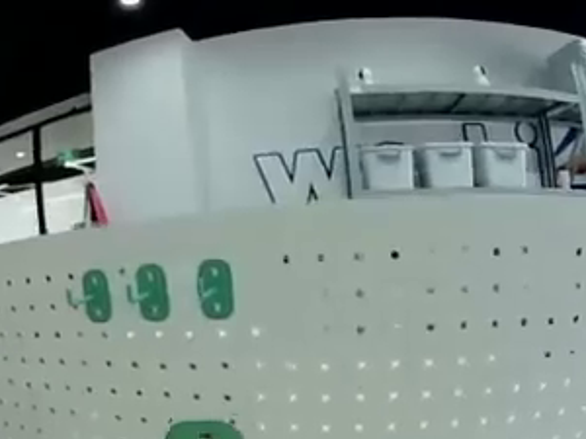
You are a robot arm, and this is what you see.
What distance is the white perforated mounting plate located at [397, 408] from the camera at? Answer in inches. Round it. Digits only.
11
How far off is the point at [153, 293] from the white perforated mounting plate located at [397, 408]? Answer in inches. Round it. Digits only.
8
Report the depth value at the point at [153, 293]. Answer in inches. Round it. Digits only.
12
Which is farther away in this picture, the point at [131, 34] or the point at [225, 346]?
point at [131, 34]
